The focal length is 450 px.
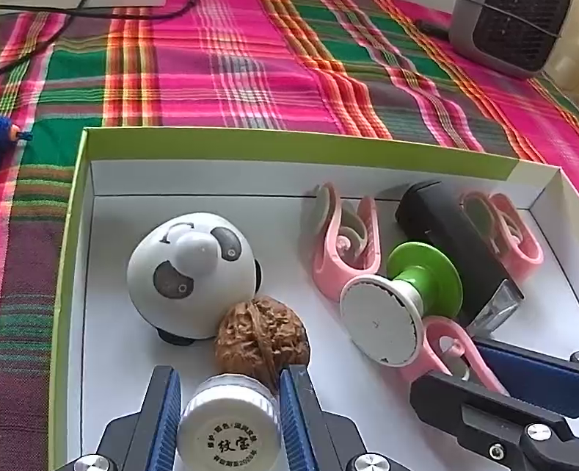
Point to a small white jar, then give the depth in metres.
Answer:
[226, 439], 0.102 metres

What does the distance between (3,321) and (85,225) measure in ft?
0.146

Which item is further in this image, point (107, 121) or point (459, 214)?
point (107, 121)

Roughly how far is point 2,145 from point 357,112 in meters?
0.195

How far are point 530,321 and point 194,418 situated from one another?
0.530ft

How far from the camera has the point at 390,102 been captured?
0.277 m

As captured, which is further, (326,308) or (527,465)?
(326,308)

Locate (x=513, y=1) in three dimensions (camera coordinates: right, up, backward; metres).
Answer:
(0.213, 0.216, -0.342)

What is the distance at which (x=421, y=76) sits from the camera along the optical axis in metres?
0.324

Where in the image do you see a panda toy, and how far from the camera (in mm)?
[191, 272], 136 mm

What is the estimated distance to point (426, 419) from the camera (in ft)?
0.439

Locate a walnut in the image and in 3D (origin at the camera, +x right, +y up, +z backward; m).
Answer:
[260,333], at (-0.008, -0.028, -0.125)

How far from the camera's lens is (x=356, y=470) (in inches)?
2.97

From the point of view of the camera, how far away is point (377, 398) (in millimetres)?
145

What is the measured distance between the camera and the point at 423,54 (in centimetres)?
37.1

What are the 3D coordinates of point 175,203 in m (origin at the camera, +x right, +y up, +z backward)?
(-0.046, 0.013, -0.178)

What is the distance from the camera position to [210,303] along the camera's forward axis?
136mm

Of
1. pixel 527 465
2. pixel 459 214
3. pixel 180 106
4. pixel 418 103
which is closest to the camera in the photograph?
pixel 527 465

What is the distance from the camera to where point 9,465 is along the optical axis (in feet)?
0.327

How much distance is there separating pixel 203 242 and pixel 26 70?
18.4cm

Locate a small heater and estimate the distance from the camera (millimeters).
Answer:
(510,3), 344 millimeters
